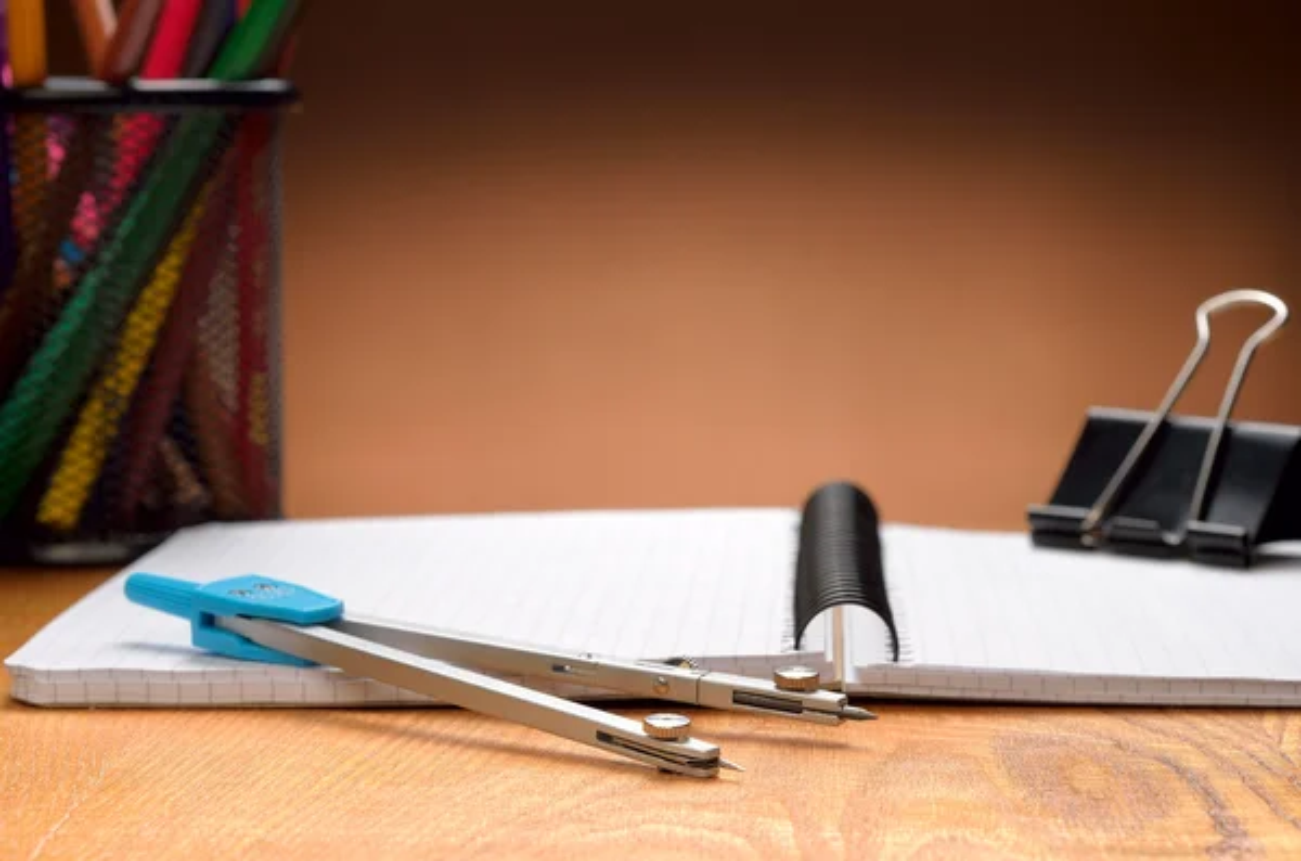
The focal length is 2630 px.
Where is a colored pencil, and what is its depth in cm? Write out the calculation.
Pixel: (174, 354)
Opposite edges: (118, 523), (230, 155)
Span in pixels = √((230 - 118)² + (523 - 155)²) = 385 px
Actual span ≈ 8.2 cm
Distance from the camera = focal length × actual span / span in pixels = 2630 × 8.2 / 385 = 56.0 cm
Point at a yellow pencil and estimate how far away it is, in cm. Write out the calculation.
Pixel: (116, 387)
Opposite edges: (50, 525), (207, 187)
Span in pixels = √((207 - 50)² + (525 - 187)²) = 373 px
Actual span ≈ 7.9 cm
Distance from the camera = focal length × actual span / span in pixels = 2630 × 7.9 / 373 = 55.7 cm
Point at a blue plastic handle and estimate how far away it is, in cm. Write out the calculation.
Pixel: (235, 606)
Opposite edges: (126, 595), (339, 617)
Span in pixels = √((339 - 126)² + (617 - 595)²) = 214 px
Actual span ≈ 3.8 cm
Distance from the camera = focal length × actual span / span in pixels = 2630 × 3.8 / 214 = 46.7 cm
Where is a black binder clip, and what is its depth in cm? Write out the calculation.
Pixel: (1180, 471)
Opposite edges: (1037, 545), (1299, 428)
Span in pixels = √((1299 - 1037)² + (545 - 428)²) = 287 px
Actual span ≈ 6.0 cm
Distance from the camera = focal length × actual span / span in pixels = 2630 × 6.0 / 287 = 55.0 cm
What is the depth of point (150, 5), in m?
0.543
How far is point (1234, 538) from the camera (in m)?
0.529
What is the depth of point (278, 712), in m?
0.456
